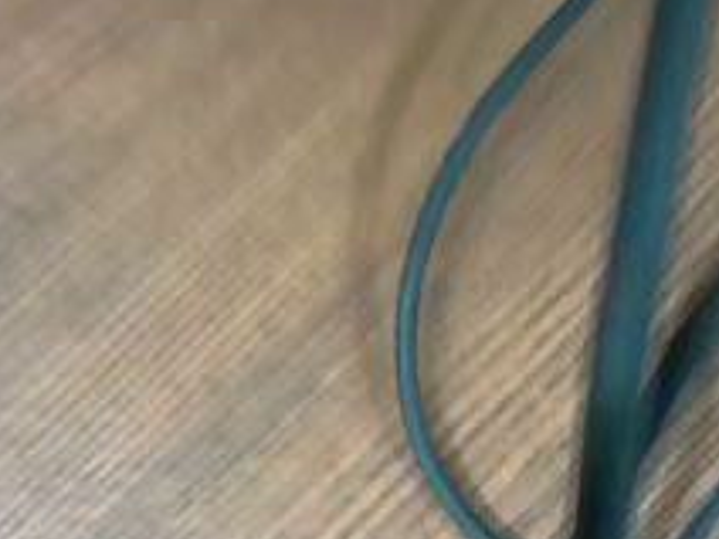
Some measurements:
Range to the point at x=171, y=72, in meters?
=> 0.21 meters
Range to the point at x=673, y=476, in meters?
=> 0.20 meters
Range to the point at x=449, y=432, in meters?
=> 0.21 meters
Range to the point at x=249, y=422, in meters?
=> 0.21 meters
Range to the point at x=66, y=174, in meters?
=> 0.21 meters
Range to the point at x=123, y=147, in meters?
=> 0.21 meters
